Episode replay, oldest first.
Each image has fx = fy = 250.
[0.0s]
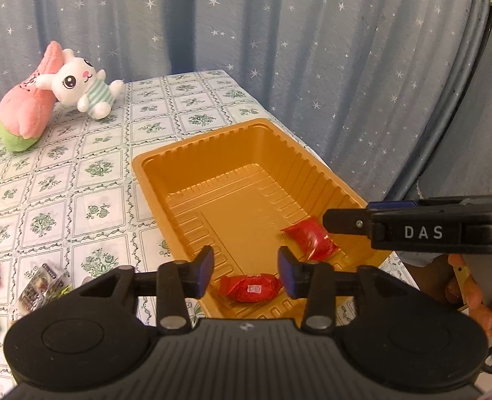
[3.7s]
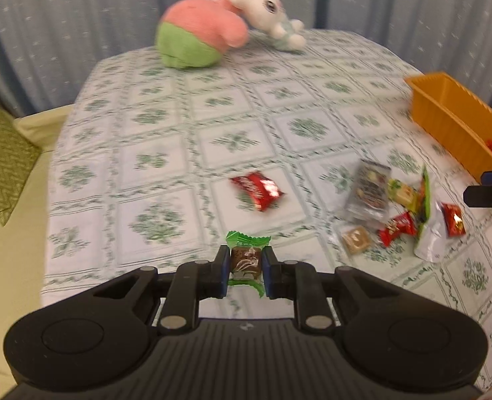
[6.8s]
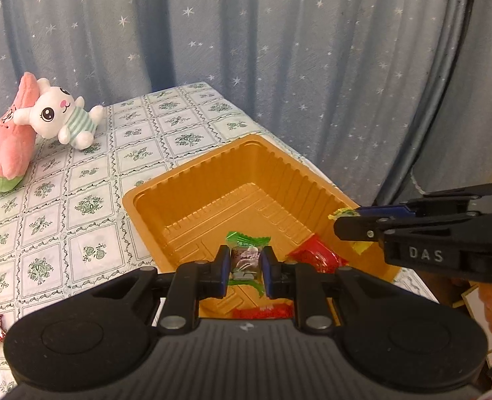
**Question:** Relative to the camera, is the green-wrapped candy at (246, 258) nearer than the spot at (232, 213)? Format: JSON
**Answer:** {"estimate": true}

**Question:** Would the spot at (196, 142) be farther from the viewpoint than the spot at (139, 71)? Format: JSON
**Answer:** {"estimate": false}

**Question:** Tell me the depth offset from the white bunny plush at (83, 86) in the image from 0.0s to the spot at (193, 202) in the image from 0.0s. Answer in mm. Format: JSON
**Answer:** {"estimate_mm": -55}

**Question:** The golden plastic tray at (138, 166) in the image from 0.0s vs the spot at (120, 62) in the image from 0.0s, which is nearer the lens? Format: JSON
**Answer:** {"estimate": "golden plastic tray at (138, 166) in the image from 0.0s"}

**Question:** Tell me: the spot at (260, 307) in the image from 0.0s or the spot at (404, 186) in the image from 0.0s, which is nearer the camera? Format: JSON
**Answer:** {"estimate": "spot at (260, 307) in the image from 0.0s"}

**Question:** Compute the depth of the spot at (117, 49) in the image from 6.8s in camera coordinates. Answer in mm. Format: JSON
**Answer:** {"estimate_mm": 492}

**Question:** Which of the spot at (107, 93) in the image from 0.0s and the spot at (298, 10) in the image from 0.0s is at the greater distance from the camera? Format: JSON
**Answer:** {"estimate": "spot at (298, 10) in the image from 0.0s"}

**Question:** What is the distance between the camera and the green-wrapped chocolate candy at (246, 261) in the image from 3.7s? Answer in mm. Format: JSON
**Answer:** {"estimate_mm": 137}

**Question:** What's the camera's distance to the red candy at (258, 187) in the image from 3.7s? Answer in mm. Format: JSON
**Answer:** {"estimate_mm": 233}

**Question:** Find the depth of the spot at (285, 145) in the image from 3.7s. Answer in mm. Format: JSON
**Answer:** {"estimate_mm": 288}

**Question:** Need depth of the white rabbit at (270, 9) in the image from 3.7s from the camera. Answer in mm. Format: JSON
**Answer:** {"estimate_mm": 371}

